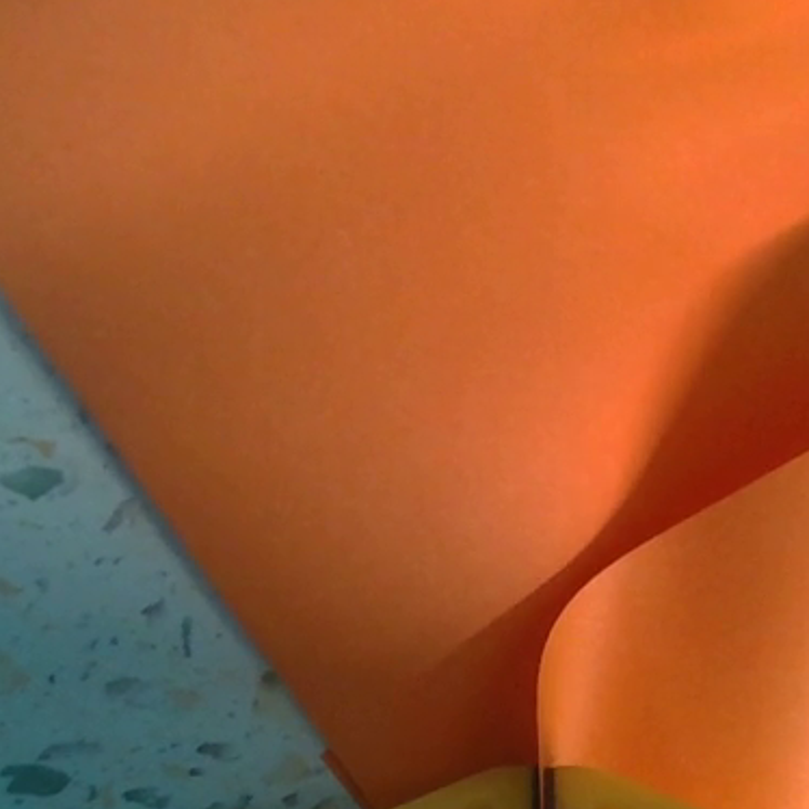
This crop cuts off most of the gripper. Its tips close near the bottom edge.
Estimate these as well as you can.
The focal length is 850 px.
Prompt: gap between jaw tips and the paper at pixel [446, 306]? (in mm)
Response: Roughly 55mm.

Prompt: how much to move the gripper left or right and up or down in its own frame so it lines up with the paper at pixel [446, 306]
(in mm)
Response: 10mm left / 52mm up.

